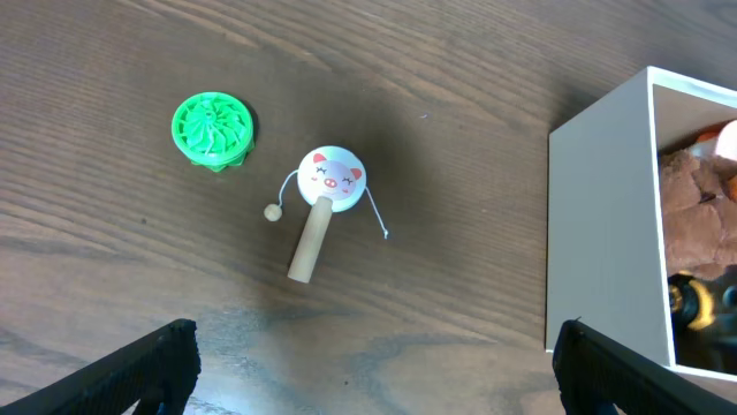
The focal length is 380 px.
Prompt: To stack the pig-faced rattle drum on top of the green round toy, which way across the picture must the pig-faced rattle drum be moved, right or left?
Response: left

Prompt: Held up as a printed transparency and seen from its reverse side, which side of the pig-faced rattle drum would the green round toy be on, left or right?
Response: right

